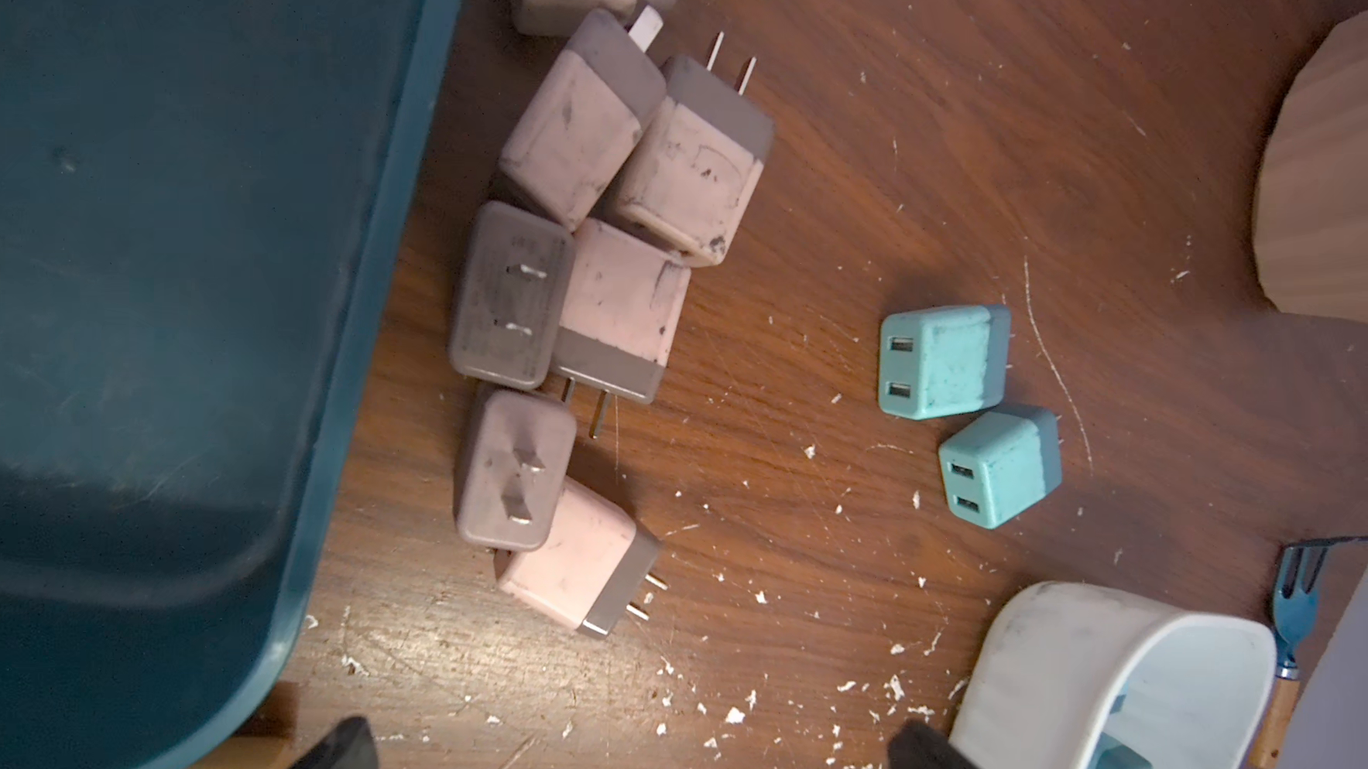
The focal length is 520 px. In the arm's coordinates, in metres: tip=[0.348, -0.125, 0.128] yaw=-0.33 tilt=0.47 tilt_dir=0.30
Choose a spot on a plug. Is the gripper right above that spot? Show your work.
Plug: at (581, 577)
Spot straight below the gripper: (544, 558)
Gap right in the image ≈ 0.017 m
Gap up in the image ≈ -0.018 m
Image right, in the arm's axes = (cos(yaw), sin(yaw)) = (cos(-0.33), sin(-0.33)) = (0.946, -0.324)
Image up, in the arm's axes = (-sin(yaw), cos(yaw)) = (0.324, 0.946)
Move = gap right · image right + gap up · image up = 0.017 · (0.946, -0.324) + (-0.018) · (0.324, 0.946) = (0.010, -0.023) m
Goal = tip + move = (0.348, -0.125) + (0.010, -0.023) = (0.358, -0.148) m
Length of the move = √(0.010² + (-0.023)²) = 0.025 m
Lined up (within 0.02 m)? 0.025 ≥ 0.02, so no
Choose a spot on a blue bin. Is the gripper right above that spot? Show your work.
Blue bin: at (157, 107)
Spot straight below the gripper: (544, 558)
Gap right in the image ≈ -0.088 m
Gap up in the image ≈ 0.117 m
Image right, in the arm's axes = (cos(yaw), sin(yaw)) = (cos(-0.33), sin(-0.33)) = (0.946, -0.324)
Image up, in the arm's axes = (-sin(yaw), cos(yaw)) = (0.324, 0.946)
Move = gap right · image right + gap up · image up = -0.088 · (0.946, -0.324) + 0.117 · (0.324, 0.946) = (-0.045, 0.139) m
Goal = tip + move = (0.348, -0.125) + (-0.045, 0.139) = (0.303, 0.014) m
Length of the move = √((-0.045)² + 0.139²) = 0.146 m
Lined up (within 0.02 m)? 0.146 ≥ 0.02, so no
